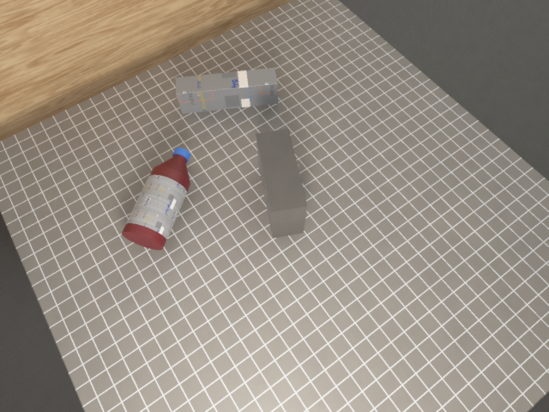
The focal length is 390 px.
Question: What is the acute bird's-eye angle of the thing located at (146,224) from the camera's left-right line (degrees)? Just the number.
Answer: 74

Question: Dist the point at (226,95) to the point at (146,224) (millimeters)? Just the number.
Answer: 306

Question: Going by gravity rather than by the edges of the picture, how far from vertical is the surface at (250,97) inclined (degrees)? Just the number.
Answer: 0

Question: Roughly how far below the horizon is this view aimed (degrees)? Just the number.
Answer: 64

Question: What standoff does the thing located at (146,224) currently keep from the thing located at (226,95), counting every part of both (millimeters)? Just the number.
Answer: 113

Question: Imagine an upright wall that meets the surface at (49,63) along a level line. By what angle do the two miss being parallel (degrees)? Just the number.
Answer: 0

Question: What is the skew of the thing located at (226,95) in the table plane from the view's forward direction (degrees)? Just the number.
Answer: 85

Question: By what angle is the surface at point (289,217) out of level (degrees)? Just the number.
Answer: 90

